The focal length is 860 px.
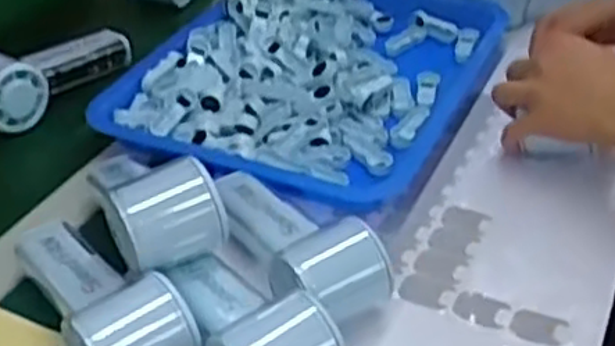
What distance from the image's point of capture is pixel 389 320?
0.531 meters

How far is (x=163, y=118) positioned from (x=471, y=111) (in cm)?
25.9

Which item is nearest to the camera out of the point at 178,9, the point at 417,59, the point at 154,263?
the point at 154,263

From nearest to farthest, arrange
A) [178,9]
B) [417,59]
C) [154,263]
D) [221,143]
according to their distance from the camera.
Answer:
1. [154,263]
2. [221,143]
3. [417,59]
4. [178,9]

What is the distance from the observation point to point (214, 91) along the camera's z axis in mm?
686

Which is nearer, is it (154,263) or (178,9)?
(154,263)

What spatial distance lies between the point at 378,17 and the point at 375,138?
19.9cm

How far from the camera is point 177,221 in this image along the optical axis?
53.1cm

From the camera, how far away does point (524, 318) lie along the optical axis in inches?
20.84

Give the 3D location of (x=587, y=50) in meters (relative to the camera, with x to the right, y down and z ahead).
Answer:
(0.196, -0.085, 0.593)

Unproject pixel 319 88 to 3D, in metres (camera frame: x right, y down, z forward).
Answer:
(0.010, -0.069, 0.703)

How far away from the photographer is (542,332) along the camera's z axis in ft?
1.718

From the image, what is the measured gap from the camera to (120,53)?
2.601 ft

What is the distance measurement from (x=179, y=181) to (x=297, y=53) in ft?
0.830

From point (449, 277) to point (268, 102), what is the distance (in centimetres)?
21.2

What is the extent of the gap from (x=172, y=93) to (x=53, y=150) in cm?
13.6

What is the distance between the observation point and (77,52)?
0.779 metres

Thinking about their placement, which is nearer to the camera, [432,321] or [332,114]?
[432,321]

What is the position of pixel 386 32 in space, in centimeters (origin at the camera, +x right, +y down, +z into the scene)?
(7.7, -13.6, 83.2)

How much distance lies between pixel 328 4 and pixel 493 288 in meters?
0.369

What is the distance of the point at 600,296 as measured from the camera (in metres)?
0.539

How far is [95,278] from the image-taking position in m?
0.515
